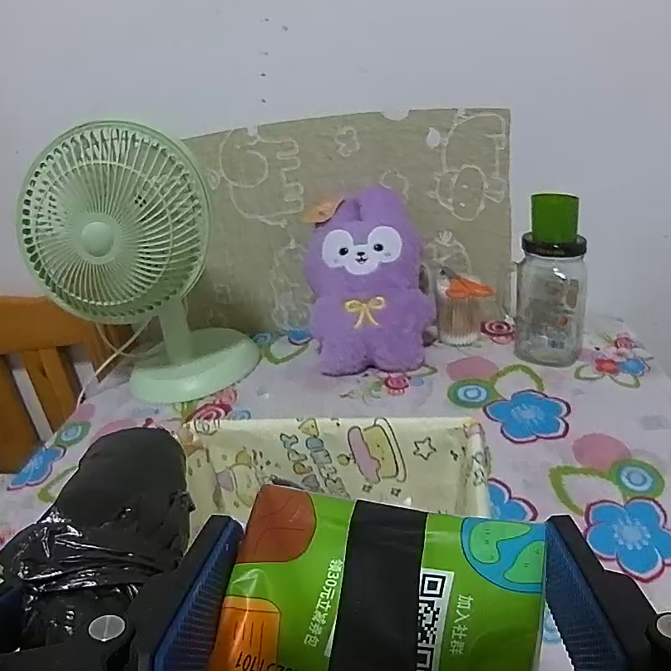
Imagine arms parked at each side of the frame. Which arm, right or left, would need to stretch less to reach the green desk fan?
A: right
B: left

B: left

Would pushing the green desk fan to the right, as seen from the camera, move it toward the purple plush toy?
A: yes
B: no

A: yes

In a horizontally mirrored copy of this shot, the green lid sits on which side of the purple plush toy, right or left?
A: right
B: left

B: left

